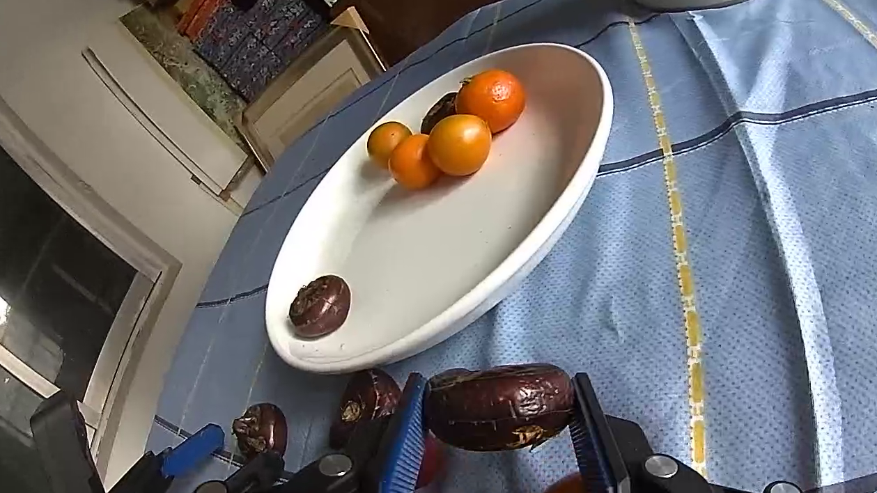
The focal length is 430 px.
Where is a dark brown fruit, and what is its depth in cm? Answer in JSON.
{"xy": [510, 407], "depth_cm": 10.4}
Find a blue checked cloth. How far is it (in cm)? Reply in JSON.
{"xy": [816, 296], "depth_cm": 11.8}
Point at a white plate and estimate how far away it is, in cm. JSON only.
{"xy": [425, 262], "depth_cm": 23.7}
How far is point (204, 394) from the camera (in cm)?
34.4
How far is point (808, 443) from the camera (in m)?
0.097
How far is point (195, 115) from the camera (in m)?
1.176
